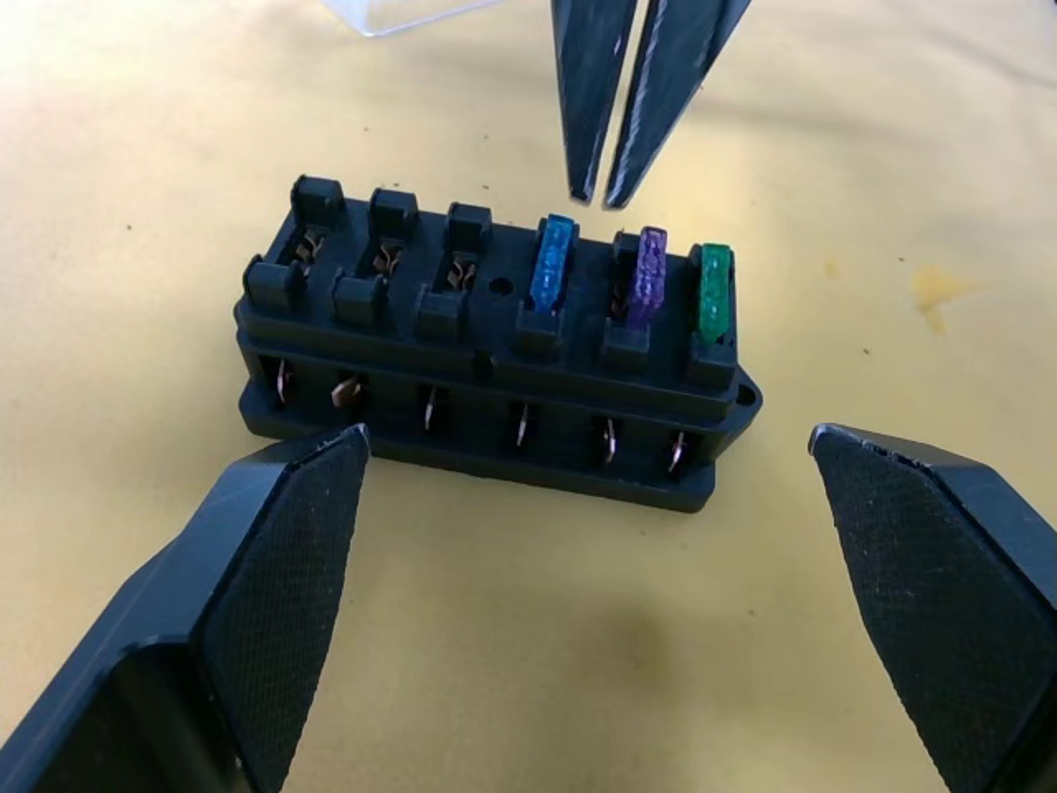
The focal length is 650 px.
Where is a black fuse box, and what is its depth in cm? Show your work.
Position in the image: (387, 314)
Endpoints: (244, 297), (760, 393)
Size in the image = √((760 - 244)² + (393 - 297)²) = 525 px
Actual size ≈ 9.7 cm
Distance = focal length · actual size / size in the image = 650 · 9.7 / 525 = 12.0 cm
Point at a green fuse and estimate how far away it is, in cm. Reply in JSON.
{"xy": [714, 293], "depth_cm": 11.8}
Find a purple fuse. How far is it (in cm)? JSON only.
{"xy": [648, 281], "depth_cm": 11.5}
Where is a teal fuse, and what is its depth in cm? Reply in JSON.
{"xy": [549, 276], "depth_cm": 11.8}
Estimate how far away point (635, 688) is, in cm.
11.2
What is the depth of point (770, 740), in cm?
10.7
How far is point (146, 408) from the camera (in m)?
0.134
